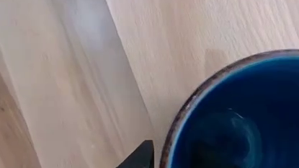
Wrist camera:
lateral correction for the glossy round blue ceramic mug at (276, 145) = Right by 6.8 centimetres.
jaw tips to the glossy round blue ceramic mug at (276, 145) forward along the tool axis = 3.3 centimetres.
